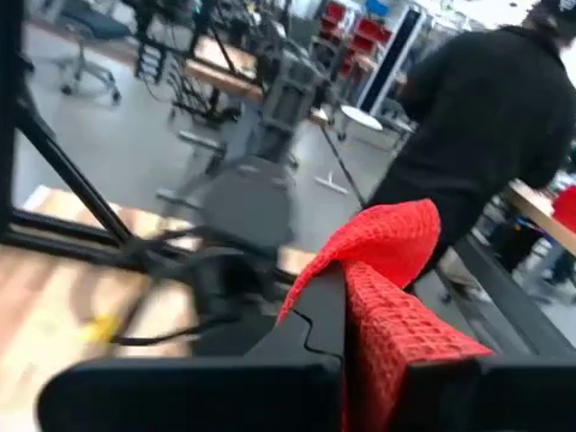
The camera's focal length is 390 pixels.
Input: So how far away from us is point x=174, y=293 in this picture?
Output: roughly 2.1 feet
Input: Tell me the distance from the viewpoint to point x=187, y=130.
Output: roughly 10.7 feet
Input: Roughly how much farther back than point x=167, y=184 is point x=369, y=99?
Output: roughly 2.9 feet
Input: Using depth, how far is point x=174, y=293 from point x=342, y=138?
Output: roughly 14.6 feet
